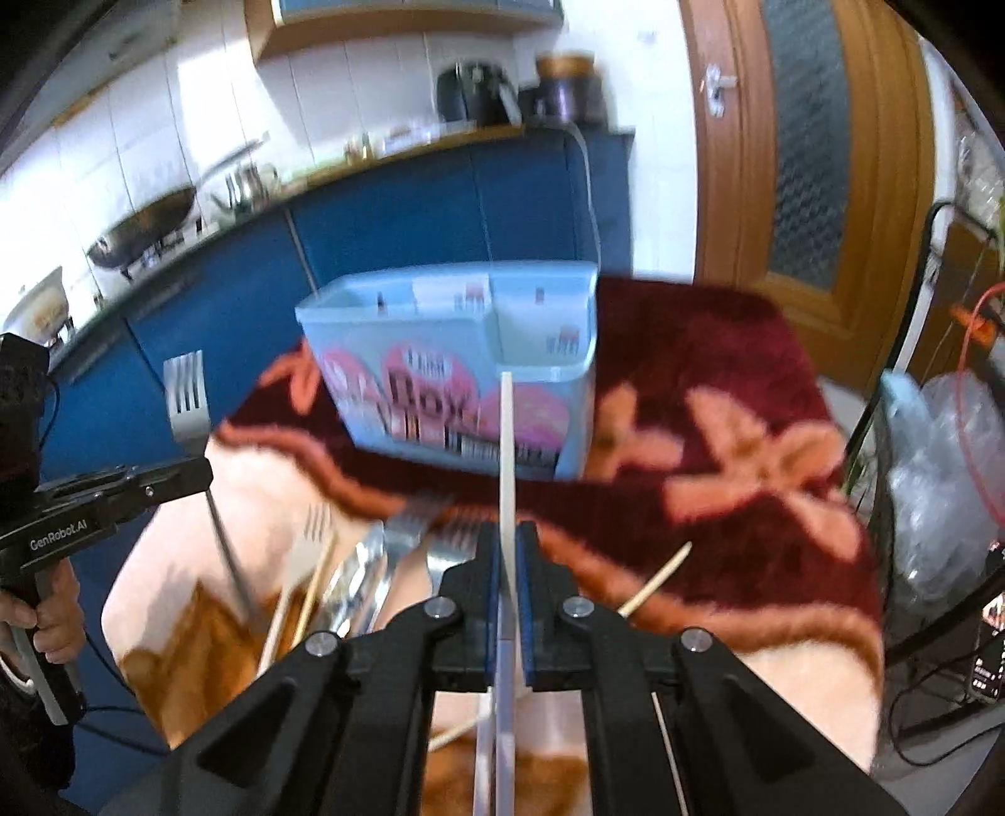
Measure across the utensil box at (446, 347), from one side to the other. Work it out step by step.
Physical span: about 13.6 cm
Edge pixels: (445, 466), (447, 265)
Span in pixels = sqrt((447 - 445)^2 + (466 - 265)^2) = 201 px
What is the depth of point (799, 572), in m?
0.16
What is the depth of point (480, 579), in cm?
8.6
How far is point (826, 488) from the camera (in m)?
0.20
